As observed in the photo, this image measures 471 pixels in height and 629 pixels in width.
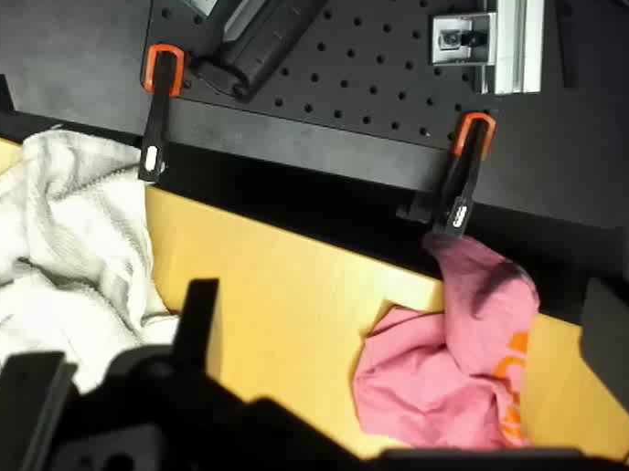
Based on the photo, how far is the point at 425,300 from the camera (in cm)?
67.8

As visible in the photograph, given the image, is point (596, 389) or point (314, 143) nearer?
point (314, 143)

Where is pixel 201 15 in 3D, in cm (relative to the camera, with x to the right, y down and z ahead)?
(-9.2, -17.9, 54.1)

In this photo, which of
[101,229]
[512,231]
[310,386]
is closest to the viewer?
[101,229]

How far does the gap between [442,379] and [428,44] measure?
330 mm

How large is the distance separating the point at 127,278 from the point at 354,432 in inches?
11.20

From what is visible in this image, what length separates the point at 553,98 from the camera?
0.62m

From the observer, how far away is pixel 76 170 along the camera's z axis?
58.1 centimetres

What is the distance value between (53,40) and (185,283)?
9.52 inches

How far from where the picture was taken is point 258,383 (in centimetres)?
66.2

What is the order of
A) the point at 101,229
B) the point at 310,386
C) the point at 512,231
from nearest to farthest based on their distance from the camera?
the point at 101,229, the point at 310,386, the point at 512,231

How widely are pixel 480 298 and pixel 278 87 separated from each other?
11.51 inches

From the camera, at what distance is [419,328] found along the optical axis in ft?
2.23

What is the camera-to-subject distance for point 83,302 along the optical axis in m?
0.57

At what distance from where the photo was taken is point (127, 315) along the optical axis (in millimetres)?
601

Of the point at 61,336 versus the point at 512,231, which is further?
the point at 512,231

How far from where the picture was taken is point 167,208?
0.62 metres

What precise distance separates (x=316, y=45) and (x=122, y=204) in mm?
217

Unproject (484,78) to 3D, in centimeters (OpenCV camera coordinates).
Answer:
(14.6, -13.7, 58.8)

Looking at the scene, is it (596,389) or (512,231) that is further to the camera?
(512,231)

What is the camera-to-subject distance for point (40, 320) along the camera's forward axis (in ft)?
1.90

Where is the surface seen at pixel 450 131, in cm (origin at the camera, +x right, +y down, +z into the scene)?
(12.1, -9.3, 60.8)

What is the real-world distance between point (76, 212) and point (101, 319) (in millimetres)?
95
